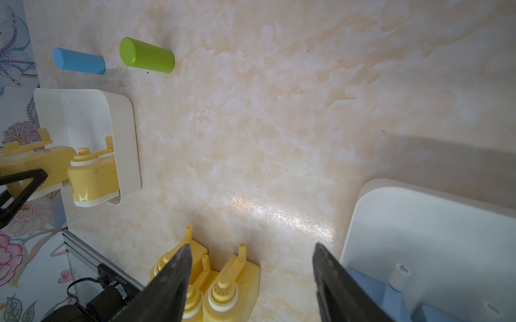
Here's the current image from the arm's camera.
Question: To get the small blue cylinder at (72, 61) centred in the shot as soon as possible, should the camera turn right or left?
Answer: left

Question: If you kept only the pixel columns with index below width / 2, would the yellow sharpener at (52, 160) still be visible?
Answer: yes

Question: If the image is covered over from the bottom upward, is the yellow sharpener hidden before the green cylinder at (140, 55)?
Answer: yes

Question: Nudge the green cylinder at (140, 55) a little rightward in the picture: are the yellow sharpener and the green cylinder at (140, 55) then further apart or closer together?
Answer: further apart

Question: Reading the image line by line, starting at the top like a page of text, which of the green cylinder at (140, 55) or the yellow sharpener comes later?
Answer: the yellow sharpener

